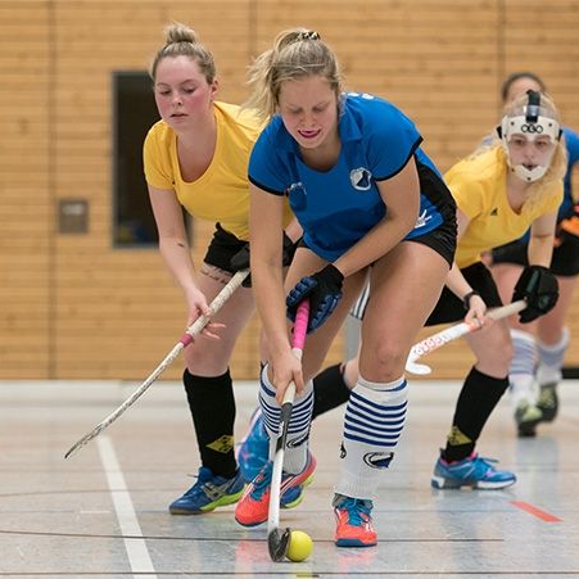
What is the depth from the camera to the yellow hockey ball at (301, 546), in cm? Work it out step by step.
Edges: (299, 530), (299, 562)
Physical size across the view: about 7.6 cm
Size in pixels = 562 - 530 = 32 px
Focal length: about 2890 px
Distance from the camera = focal length * physical size / size in pixels = 2890 * 7.6 / 32 = 686.4 cm
